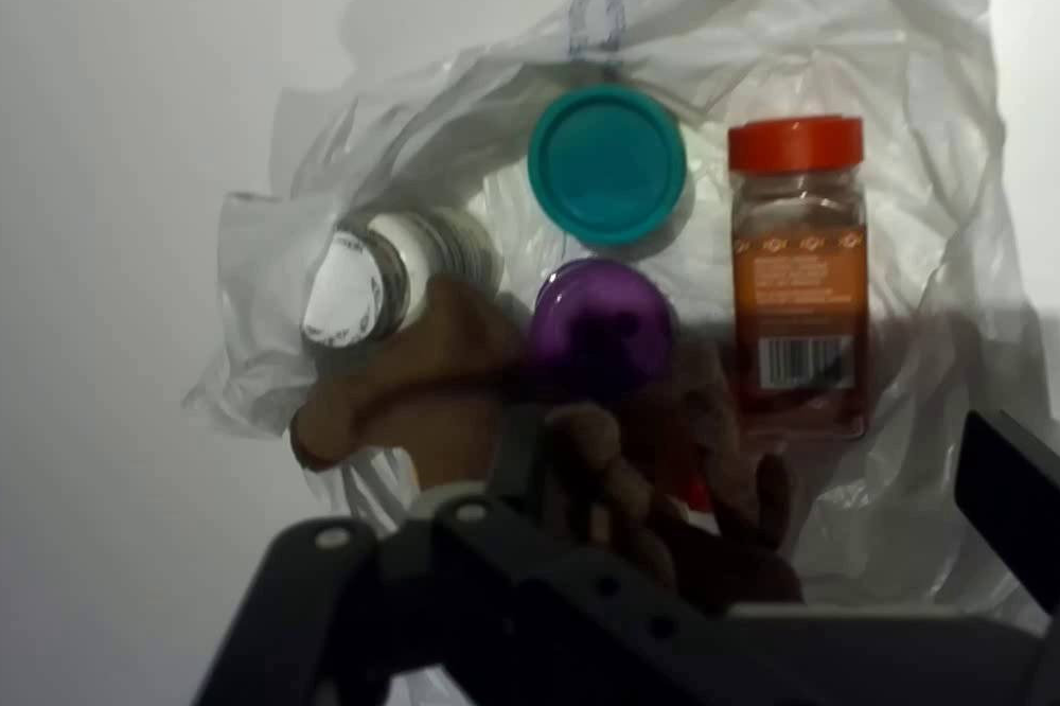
**Would the left-right distance between the orange-label jar and the purple cup start shrinking if the orange-label jar rolled toward the left of the picture?**
Yes.

**Suppose I rotate this shot 90° clockwise to make it portrait. Will the purple cup sit lower or higher in the frame than the orange-label jar?**
Higher.

